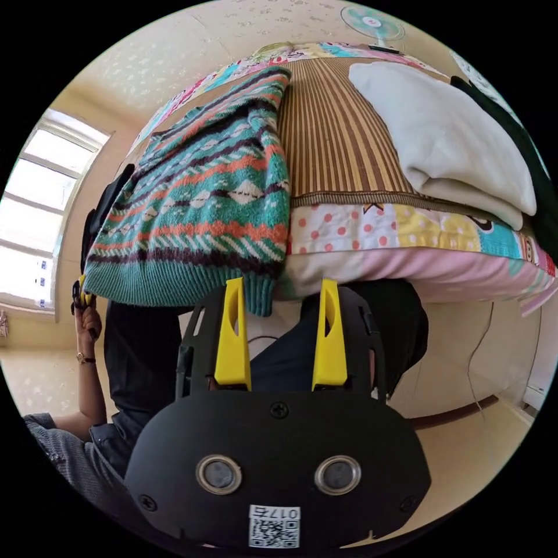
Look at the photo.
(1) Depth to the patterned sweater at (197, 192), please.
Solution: Around 8.4 in
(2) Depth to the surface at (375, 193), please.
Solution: Around 5.9 in
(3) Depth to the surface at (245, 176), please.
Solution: Around 7.2 in
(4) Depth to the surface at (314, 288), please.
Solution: Around 8.0 in
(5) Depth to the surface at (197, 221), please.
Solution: Around 8.0 in
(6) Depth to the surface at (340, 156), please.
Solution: Around 6.7 in
